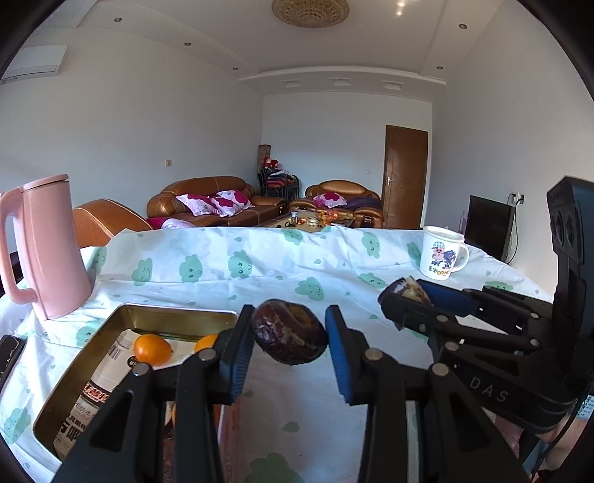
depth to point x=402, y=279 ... 0.5 ft
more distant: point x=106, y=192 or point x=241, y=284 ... Point x=106, y=192
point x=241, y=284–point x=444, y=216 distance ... 12.2 ft
